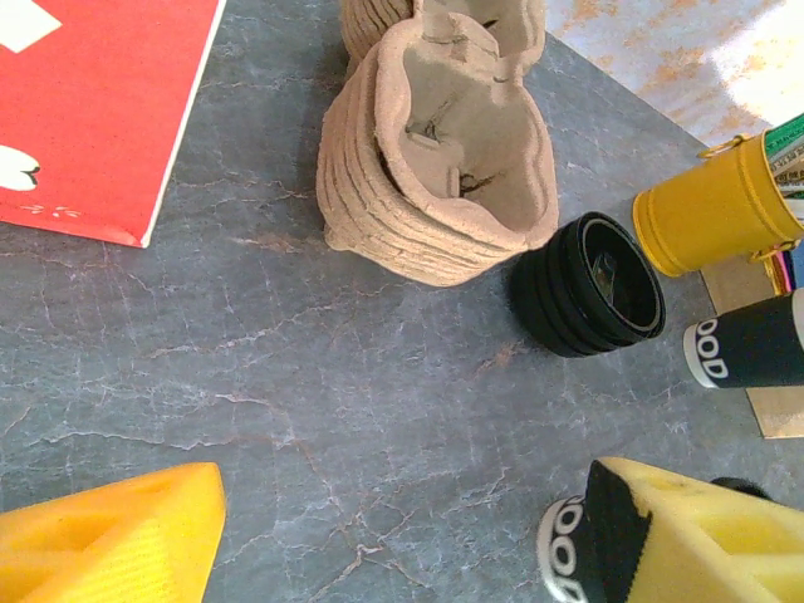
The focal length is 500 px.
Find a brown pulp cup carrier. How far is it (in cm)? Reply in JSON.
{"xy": [436, 172], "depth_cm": 26.2}
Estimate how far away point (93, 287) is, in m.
0.211
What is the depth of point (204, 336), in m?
0.230
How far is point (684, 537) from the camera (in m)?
0.062
